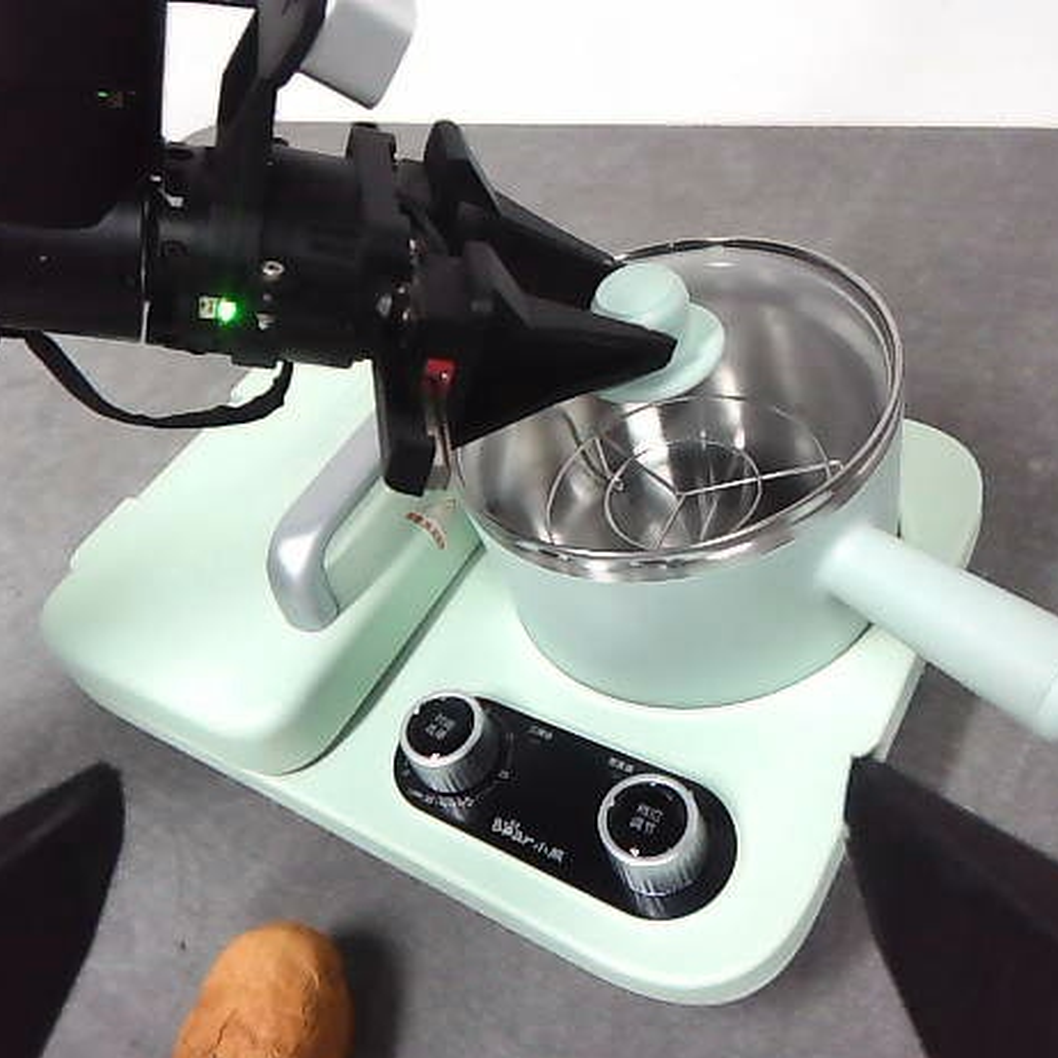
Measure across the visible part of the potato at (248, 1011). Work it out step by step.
Actual size ≈ 5.8 cm
Endpoints: (191, 1011), (353, 1011)
Apparent size = 353 - 191 = 162 px
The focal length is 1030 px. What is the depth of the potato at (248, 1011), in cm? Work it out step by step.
Distance = focal length · actual size / apparent size = 1030 · 5.8 / 162 = 36.9 cm
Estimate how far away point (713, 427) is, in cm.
39.5
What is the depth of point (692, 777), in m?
0.36
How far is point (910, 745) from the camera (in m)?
0.40
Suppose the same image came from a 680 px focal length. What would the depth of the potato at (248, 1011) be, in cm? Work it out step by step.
Distance = focal length · actual size / apparent size = 680 · 5.8 / 162 = 24.3 cm
